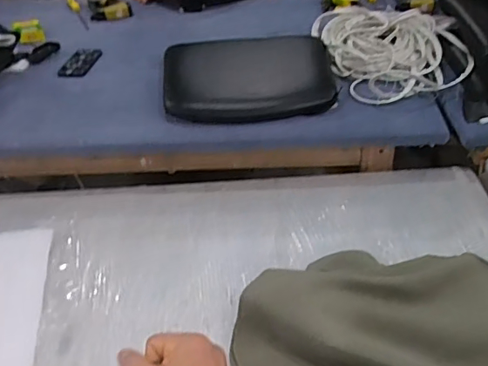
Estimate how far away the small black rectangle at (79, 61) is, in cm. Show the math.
Endpoints: (57, 75), (102, 52)
True span ~ 15.2 cm
Apparent span = sqrt((102 - 57)**2 + (75 - 52)**2) = 51 px
Focal length ~ 490 px
Distance = focal length * true span / apparent span = 490 * 15.2 / 51 = 146.0 cm
